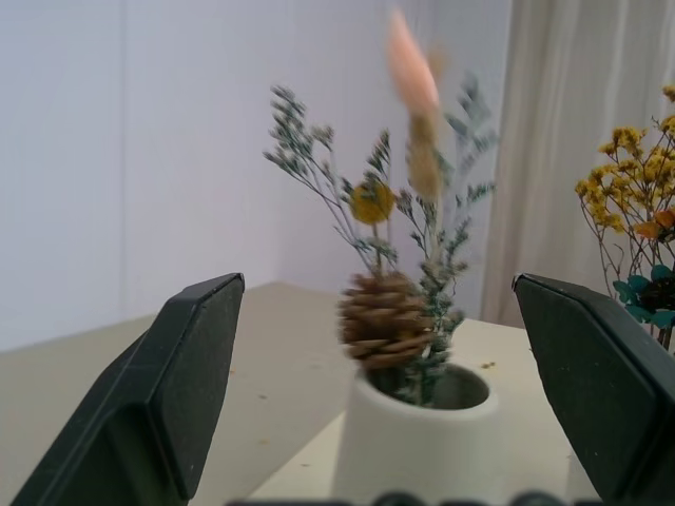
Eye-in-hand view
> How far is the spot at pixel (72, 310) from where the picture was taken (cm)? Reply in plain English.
Relative to the camera, the spot at pixel (72, 310) sits at a depth of 53.0 cm.
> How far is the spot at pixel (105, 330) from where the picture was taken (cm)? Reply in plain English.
Relative to the camera, the spot at pixel (105, 330) sits at a depth of 57.0 cm.
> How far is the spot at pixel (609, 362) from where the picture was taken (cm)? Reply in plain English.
Relative to the camera, the spot at pixel (609, 362) sits at a depth of 6.8 cm.
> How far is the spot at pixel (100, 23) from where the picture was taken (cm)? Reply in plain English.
Relative to the camera, the spot at pixel (100, 23) sits at a depth of 51.8 cm.
